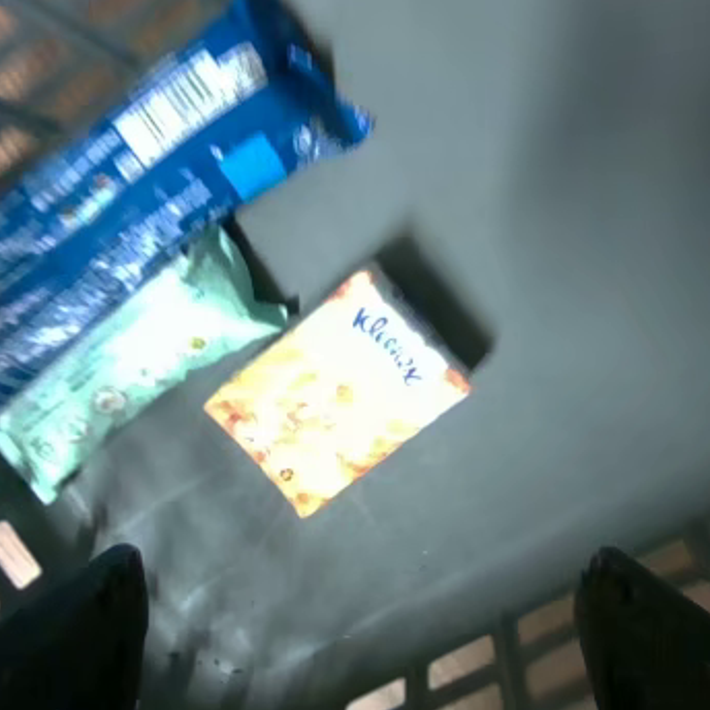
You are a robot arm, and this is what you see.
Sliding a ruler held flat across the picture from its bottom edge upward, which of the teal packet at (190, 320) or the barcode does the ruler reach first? The teal packet.
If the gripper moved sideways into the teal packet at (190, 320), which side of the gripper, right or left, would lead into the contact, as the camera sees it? Left.
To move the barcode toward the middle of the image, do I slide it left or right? Right.
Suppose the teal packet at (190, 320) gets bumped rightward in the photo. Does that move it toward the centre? Yes.
